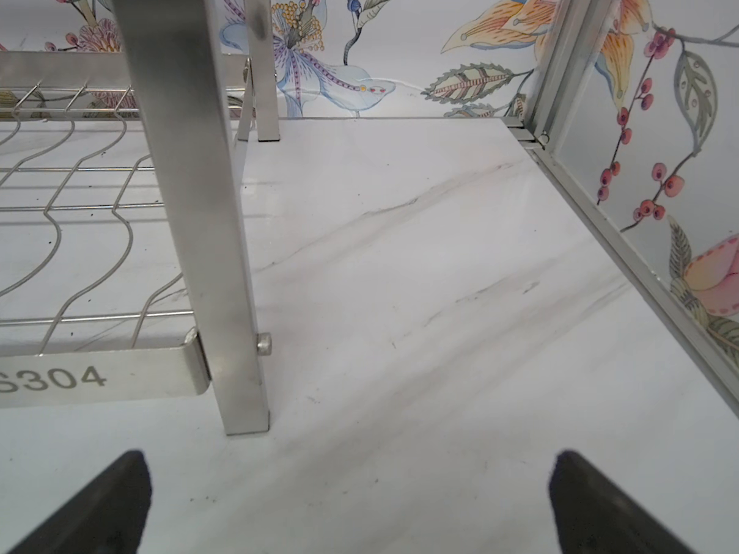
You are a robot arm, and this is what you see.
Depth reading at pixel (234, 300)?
Approx. 0.134 m.

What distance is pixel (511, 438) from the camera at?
Approx. 0.209 m.

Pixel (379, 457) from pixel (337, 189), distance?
Approx. 0.202 m.

